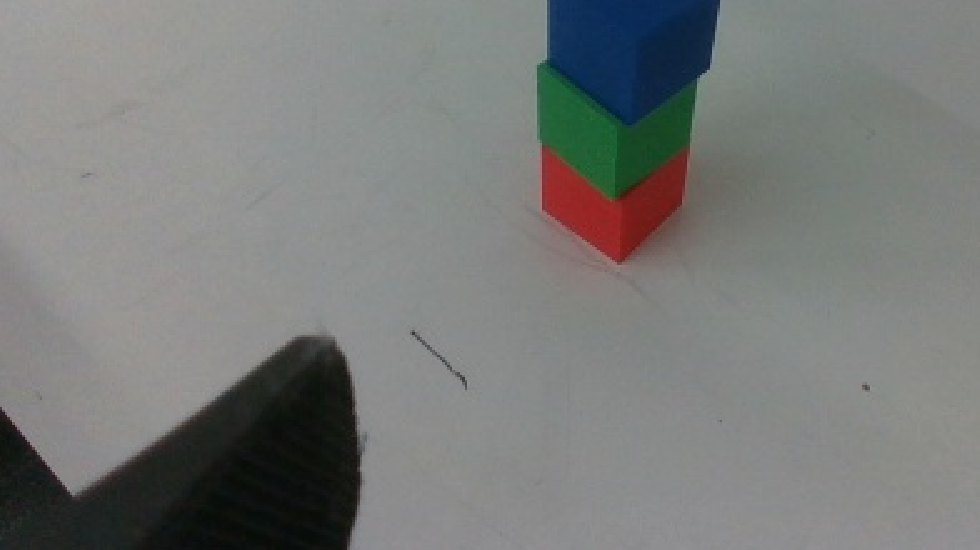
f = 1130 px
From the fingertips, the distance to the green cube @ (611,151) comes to 363 mm.
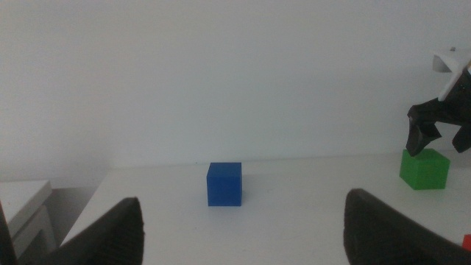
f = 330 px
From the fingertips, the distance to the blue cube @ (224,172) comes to 390 mm.
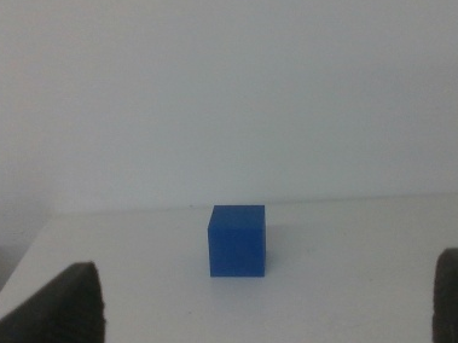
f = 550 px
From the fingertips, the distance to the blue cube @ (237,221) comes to 393 mm.
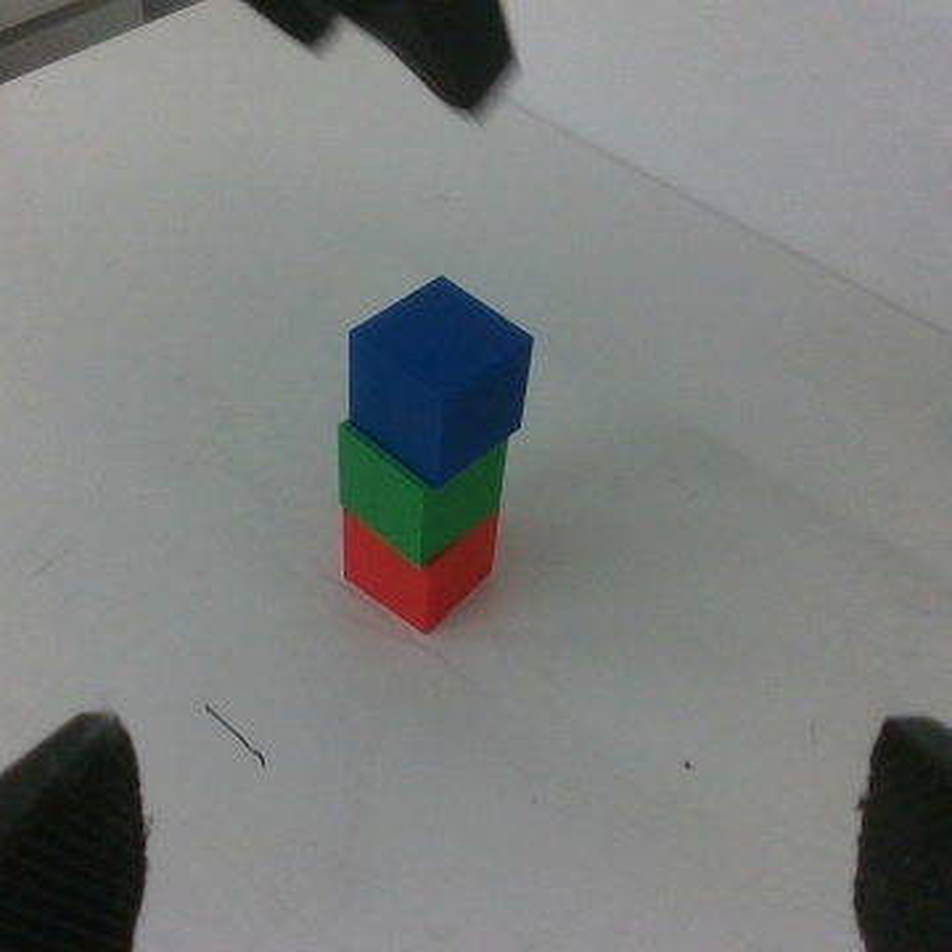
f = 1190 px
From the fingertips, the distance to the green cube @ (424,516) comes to 361 mm.
